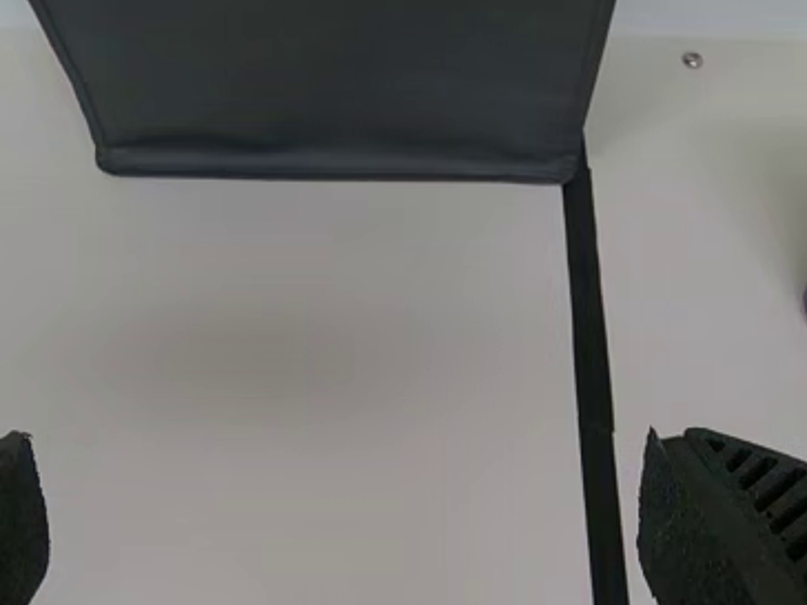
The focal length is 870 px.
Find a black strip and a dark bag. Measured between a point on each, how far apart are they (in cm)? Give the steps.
Black strip: pixel (588, 306), depth ≈ 50.5 cm
Dark bag: pixel (253, 23), depth ≈ 44.5 cm
Offset across the image ≈ 23.1 cm
Depth offset = 50.5 − 44.5 = 6.0 cm
Straight-line distance = √(offset across the image² + depth offset²) = √(23.1² + 6.0²) = 23.9 cm
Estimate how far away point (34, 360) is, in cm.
48.5
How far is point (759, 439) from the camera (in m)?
0.472
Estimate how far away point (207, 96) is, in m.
0.491
